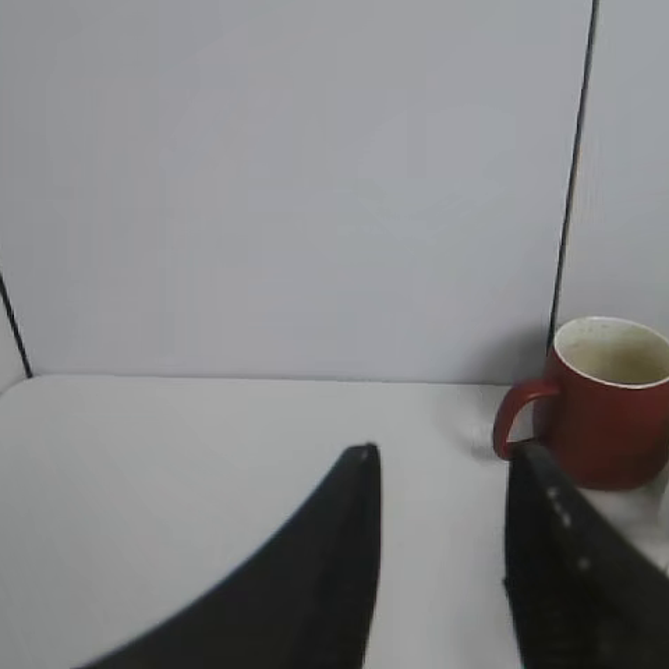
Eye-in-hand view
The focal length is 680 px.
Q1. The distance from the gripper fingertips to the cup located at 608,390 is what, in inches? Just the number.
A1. 11.8

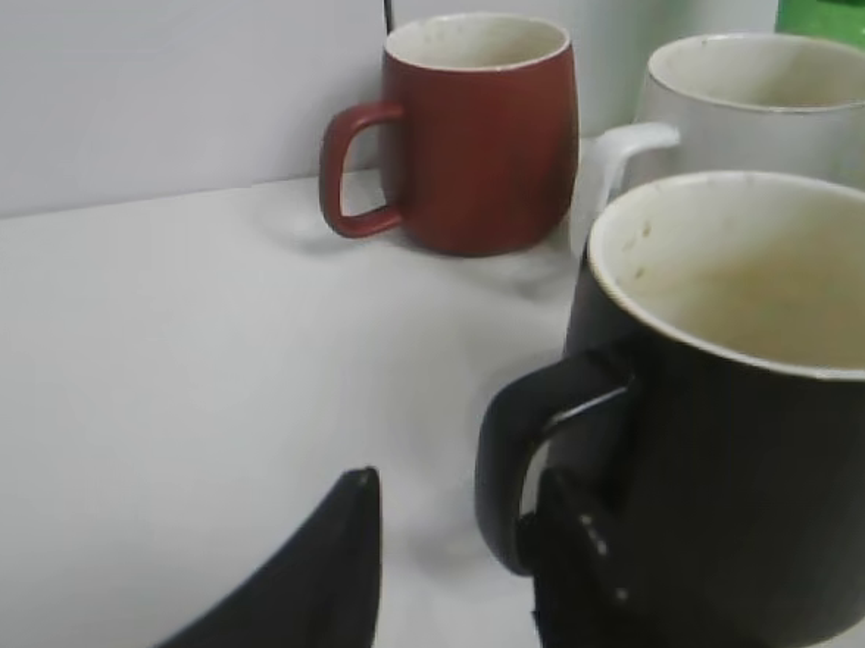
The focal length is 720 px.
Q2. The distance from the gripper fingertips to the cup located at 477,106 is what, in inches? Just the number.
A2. 7.8

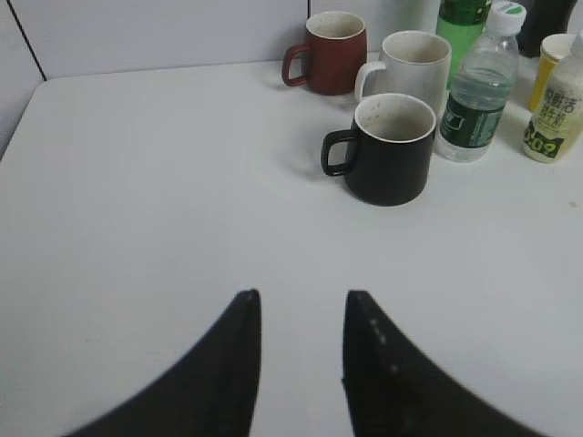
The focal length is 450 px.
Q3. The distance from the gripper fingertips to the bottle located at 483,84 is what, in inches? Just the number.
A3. 16.3

